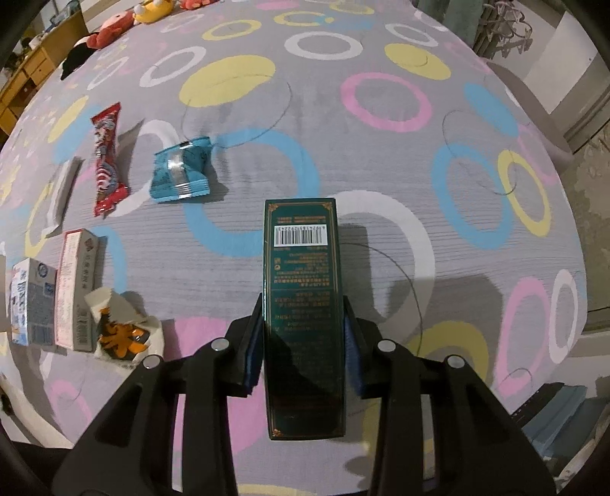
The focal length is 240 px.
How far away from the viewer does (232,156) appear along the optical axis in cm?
17.1

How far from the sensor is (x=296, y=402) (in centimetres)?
8.4

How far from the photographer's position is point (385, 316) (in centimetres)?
13.8

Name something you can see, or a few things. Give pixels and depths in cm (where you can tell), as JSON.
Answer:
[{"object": "teal wrapper", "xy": [181, 169], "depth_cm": 13.9}, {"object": "pink-and-grey box", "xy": [76, 289]}, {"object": "dark green box", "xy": [302, 267], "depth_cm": 10.4}, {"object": "red wrapper", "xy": [106, 156]}, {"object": "torn orange wrapper", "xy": [122, 332], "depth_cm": 11.5}, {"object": "white tube", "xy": [63, 194]}]

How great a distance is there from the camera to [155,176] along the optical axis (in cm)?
13.9

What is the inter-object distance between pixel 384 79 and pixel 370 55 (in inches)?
2.47

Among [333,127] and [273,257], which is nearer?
[273,257]

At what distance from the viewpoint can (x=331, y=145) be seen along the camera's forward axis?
0.574ft

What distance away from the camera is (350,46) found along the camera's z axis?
9.13 inches

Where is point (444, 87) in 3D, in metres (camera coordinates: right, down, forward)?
(0.179, -0.204, 0.213)

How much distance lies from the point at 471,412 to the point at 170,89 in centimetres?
35.5

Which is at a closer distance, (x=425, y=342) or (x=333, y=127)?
(x=425, y=342)

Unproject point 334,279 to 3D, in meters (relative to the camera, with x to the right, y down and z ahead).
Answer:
(0.012, 0.015, 0.102)

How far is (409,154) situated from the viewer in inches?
6.91

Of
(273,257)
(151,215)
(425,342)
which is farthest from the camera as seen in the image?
(151,215)

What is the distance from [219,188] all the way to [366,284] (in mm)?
123

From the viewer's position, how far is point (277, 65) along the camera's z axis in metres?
0.211
